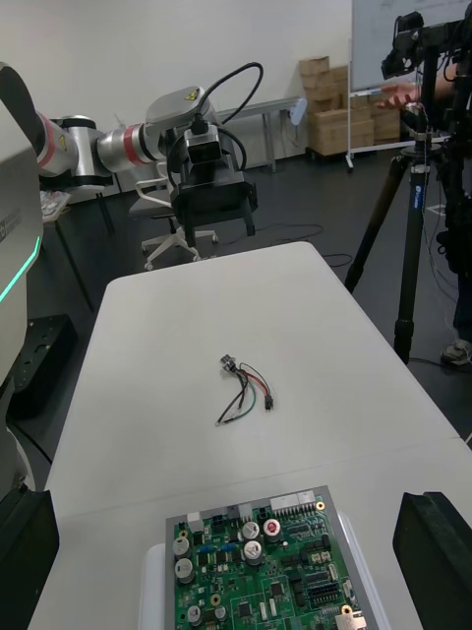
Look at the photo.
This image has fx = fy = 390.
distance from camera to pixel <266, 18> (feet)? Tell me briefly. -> 14 ft, roughly.
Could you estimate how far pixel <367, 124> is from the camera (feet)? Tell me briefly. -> The depth is 15 ft.
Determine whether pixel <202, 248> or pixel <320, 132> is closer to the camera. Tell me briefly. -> Pixel <202, 248> sits closer.
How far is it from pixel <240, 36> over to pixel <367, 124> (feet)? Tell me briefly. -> They're about 6 ft apart.
